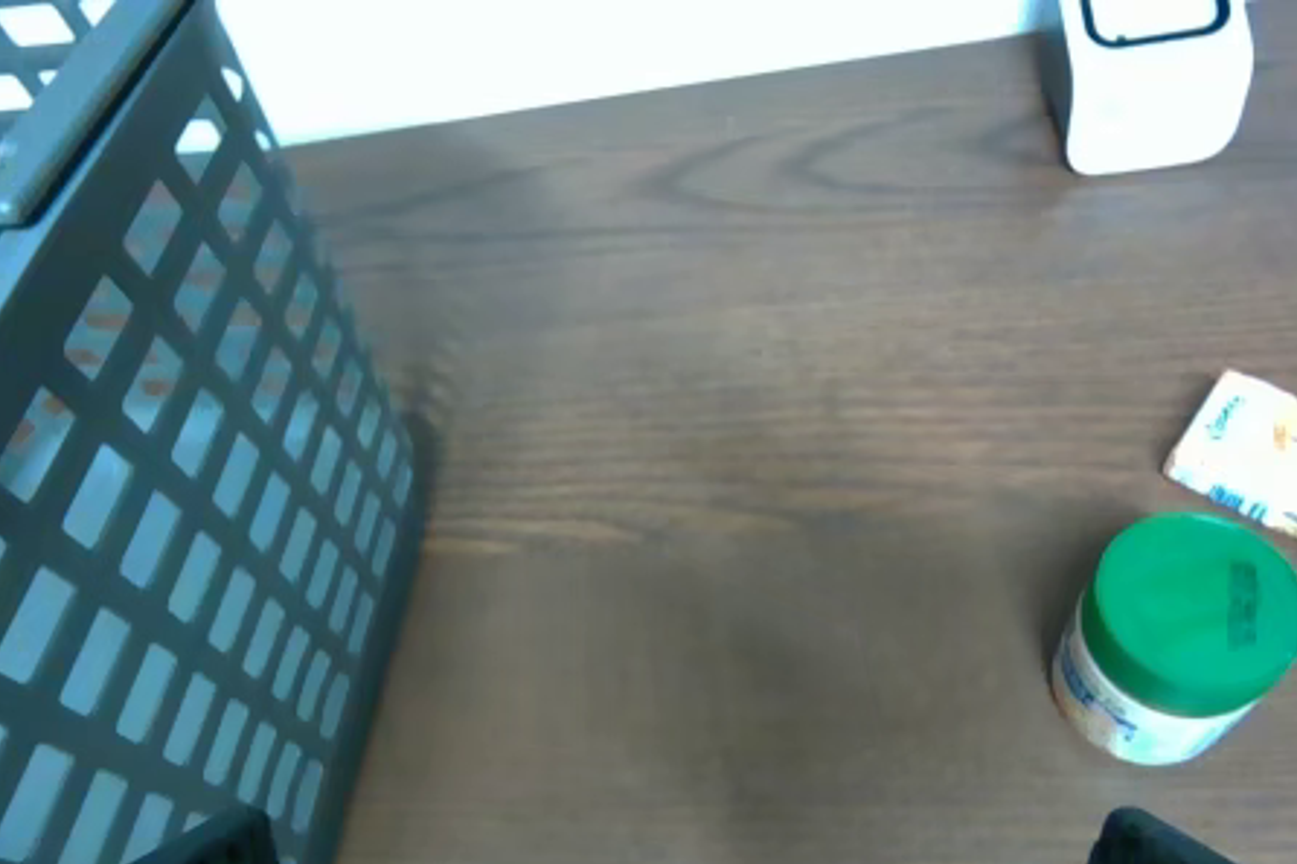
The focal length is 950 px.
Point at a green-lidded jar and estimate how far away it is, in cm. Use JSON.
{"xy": [1187, 624], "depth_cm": 30.7}
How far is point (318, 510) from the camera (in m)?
0.35
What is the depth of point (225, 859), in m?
0.09
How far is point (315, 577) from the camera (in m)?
0.35
